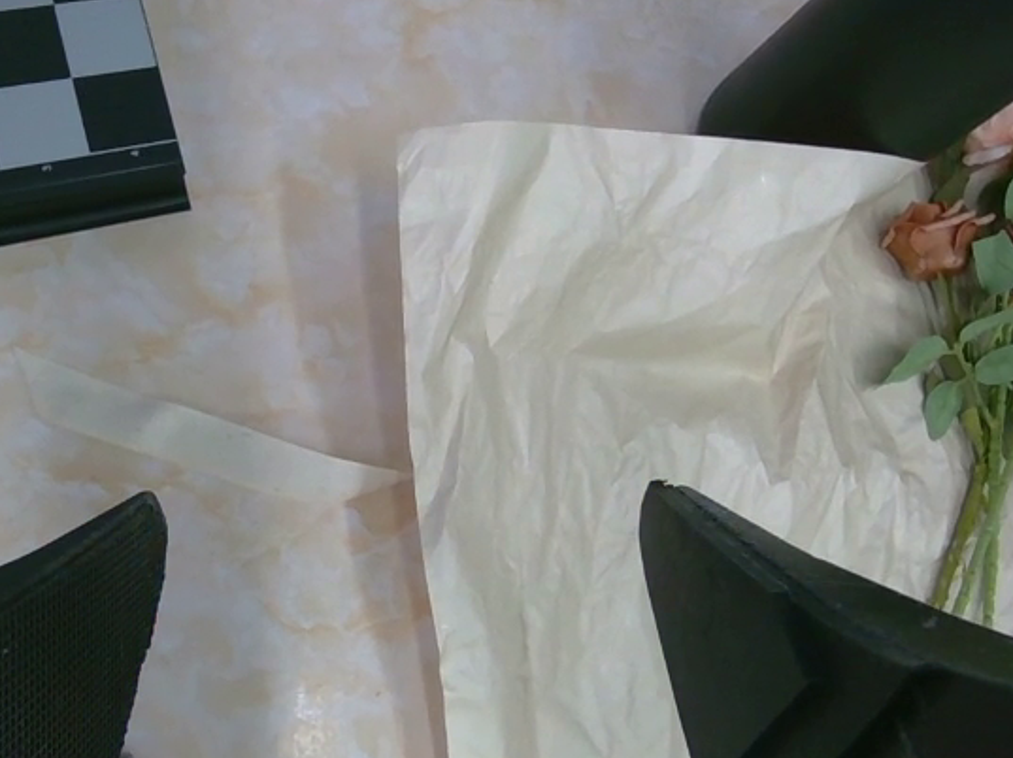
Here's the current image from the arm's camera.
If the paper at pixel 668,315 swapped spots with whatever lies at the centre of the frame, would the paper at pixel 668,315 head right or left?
Left
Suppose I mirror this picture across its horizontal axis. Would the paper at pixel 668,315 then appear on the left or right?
Right
